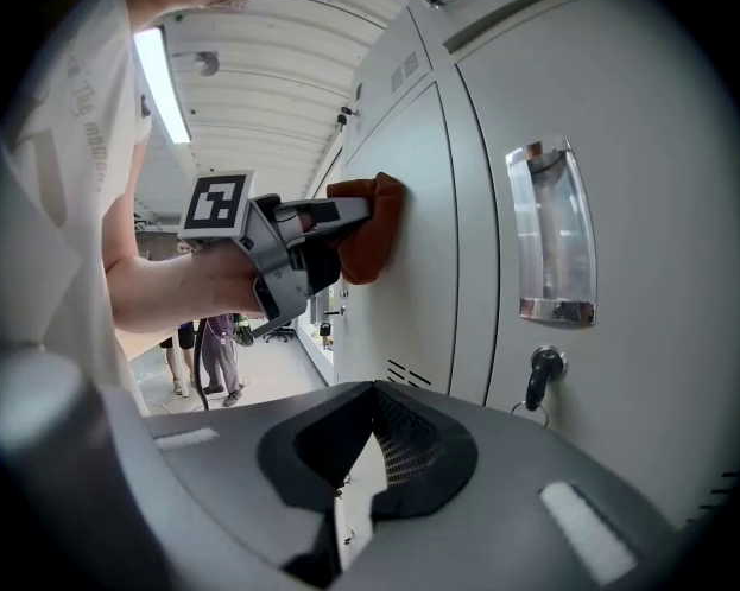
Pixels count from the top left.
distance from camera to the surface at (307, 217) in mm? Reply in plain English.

The distance from the camera to the surface at (307, 217) is 155 millimetres.

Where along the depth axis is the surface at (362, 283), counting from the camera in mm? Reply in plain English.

As far as I can tell, the surface at (362, 283) is 196 millimetres from the camera.

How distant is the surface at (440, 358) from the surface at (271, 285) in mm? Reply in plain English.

From the surface at (271, 285) to the surface at (440, 358) it is 158 millimetres.

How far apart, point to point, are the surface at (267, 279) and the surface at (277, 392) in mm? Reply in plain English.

Going straight from the surface at (267, 279) to the surface at (277, 392) covers 2732 millimetres.

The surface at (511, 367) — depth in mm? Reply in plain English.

From the viewpoint of this photo, the surface at (511, 367) is 87 millimetres away.

